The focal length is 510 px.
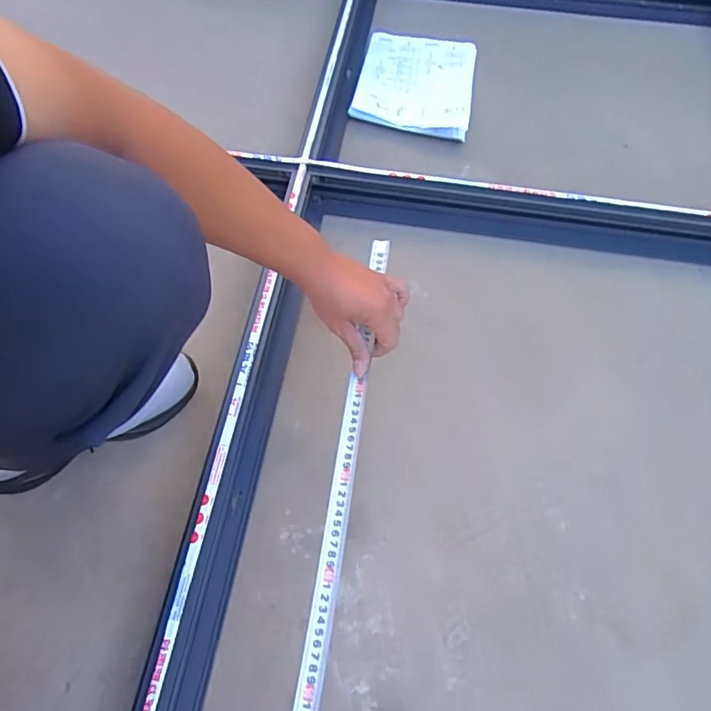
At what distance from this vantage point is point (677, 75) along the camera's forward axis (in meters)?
0.894

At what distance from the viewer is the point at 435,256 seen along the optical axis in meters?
0.780

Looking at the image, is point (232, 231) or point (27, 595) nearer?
point (232, 231)

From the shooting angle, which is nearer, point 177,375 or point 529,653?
point 529,653

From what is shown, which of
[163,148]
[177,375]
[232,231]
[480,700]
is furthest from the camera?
[177,375]

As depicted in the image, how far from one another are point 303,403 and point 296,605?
0.797ft

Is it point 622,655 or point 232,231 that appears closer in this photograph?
point 232,231

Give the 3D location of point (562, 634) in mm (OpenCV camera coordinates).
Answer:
(234, 316, 574)

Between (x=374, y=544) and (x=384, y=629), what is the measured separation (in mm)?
91

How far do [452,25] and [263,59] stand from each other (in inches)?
16.15

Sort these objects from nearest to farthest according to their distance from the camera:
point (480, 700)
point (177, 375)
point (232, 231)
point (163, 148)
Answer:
point (163, 148) < point (232, 231) < point (480, 700) < point (177, 375)

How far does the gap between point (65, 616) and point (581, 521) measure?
2.027 feet

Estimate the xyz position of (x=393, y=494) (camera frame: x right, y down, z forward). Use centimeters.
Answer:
(4.8, 17.4, 63.4)

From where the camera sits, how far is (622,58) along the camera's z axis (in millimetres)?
950

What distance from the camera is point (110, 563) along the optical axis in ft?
1.950

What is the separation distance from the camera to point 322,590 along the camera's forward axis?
495 mm

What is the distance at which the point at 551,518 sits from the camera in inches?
24.86

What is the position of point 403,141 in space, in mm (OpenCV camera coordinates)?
(88, -387, 918)

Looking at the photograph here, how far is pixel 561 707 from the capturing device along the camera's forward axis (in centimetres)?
53.8

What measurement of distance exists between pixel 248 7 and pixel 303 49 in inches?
6.01

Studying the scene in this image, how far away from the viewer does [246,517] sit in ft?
2.061

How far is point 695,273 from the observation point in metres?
0.768

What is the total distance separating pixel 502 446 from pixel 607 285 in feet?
0.977
